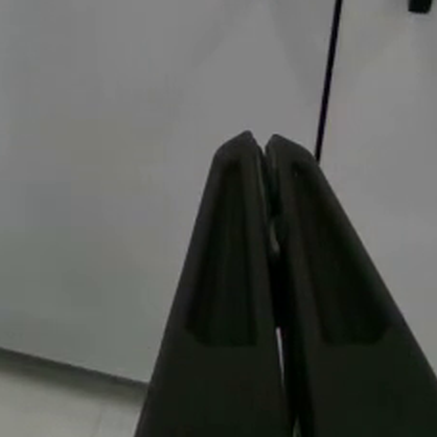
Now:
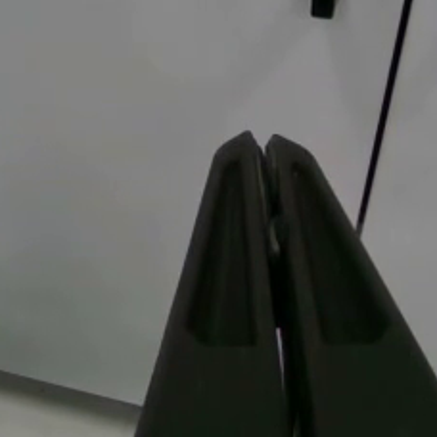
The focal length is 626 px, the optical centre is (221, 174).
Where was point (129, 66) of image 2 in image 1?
[95, 38]
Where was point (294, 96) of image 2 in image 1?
[246, 65]
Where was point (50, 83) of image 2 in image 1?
[23, 56]
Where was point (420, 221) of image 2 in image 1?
[366, 183]
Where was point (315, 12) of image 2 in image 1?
out of view
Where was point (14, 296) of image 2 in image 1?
out of view
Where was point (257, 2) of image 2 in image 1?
out of view
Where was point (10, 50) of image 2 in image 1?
out of view
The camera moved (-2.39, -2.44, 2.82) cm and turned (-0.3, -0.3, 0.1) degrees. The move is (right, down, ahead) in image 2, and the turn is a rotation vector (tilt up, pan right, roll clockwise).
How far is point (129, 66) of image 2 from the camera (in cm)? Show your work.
Same point in image 1: (95, 38)
Lens distortion: small
With the camera's turn undone = (95, 38) rotated by (0.3, 0.3, -0.1) degrees = (98, 35)
Parallax in x = 98 - 129 = -31 px
Pixels from centre = 98 - 221 = -123 px
Depth = (focal length * move right - pixels from centre * move ahead) / parallax = (626 * (-2.39) - (-123) * 2.82) / (-31) = (-1496.14 - (-346.86)) / (-31) = -1149.28 / (-31) = 37.1 cm
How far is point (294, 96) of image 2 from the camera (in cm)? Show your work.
Same point in image 1: (246, 65)
Lens distortion: small
With the camera's turn undone = (246, 65) rotated by (0.3, 0.3, -0.1) degrees = (249, 62)
Parallax in x = 249 - 294 = -45 px
Pixels from centre = 249 - 221 = 28 px
Depth = (focal length * move right - pixels from centre * move ahead) / parallax = (626 * (-2.39) - 28 * 2.82) / (-45) = (-1496.14 - 78.96) / (-45) = -1575.1 / (-45) = 35.0 cm
